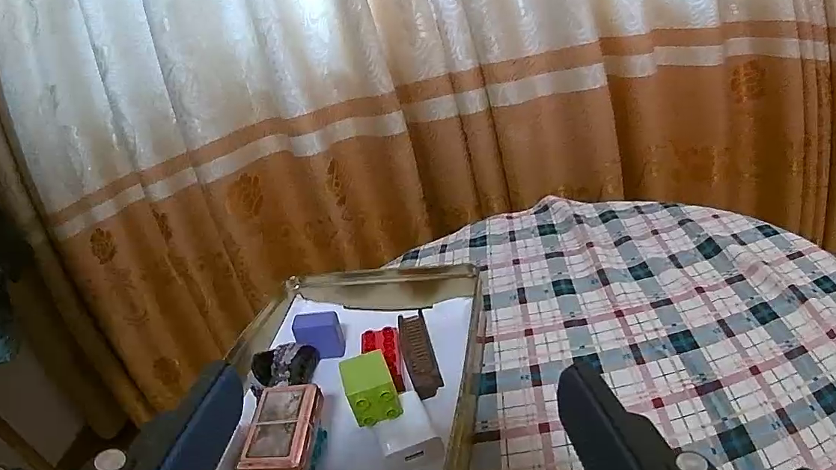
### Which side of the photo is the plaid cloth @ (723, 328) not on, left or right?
Left.

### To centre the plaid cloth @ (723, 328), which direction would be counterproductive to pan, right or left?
Left.

